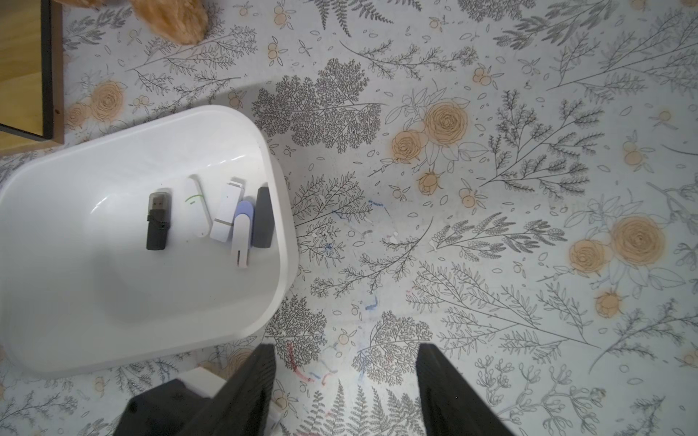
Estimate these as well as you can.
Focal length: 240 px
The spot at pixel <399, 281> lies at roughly 22.3 cm from the camera.
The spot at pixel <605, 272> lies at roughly 20.5 cm from the camera.
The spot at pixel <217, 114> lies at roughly 18.8 cm from the camera.
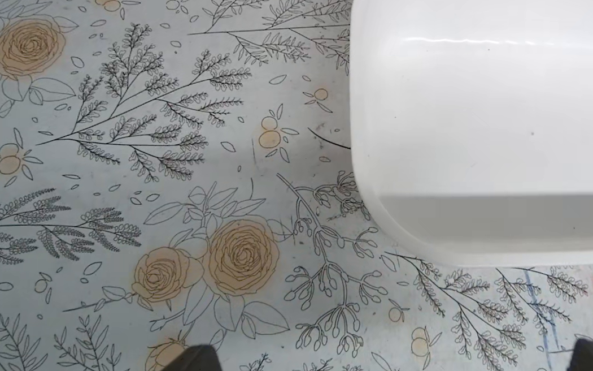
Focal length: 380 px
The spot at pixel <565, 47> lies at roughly 22.7 cm from the camera.
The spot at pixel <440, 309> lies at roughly 20.6 cm from the camera.
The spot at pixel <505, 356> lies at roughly 19.7 cm from the camera.
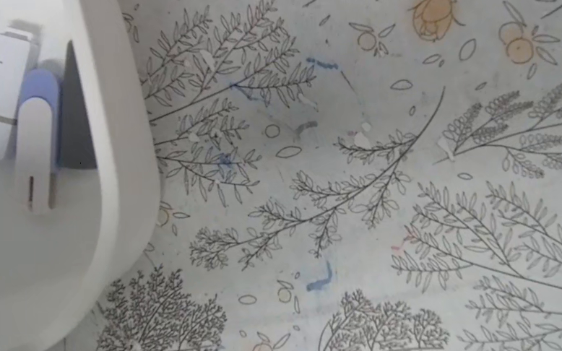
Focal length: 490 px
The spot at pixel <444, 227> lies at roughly 20.3 cm from the camera.
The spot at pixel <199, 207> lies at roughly 22.1 cm from the camera.
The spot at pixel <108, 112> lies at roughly 15.9 cm from the camera.
